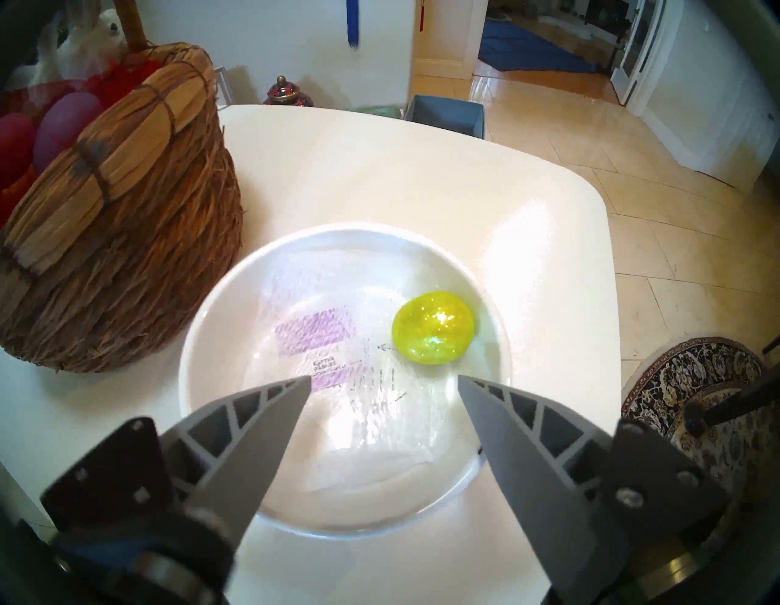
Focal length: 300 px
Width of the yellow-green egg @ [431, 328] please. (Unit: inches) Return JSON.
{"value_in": 1.6}
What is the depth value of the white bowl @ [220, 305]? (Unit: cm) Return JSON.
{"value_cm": 13.6}
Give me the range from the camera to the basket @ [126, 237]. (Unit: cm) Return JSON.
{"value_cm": 11.1}
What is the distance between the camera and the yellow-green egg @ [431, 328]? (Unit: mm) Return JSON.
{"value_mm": 132}
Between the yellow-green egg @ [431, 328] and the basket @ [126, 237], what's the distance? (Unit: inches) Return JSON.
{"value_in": 5.5}
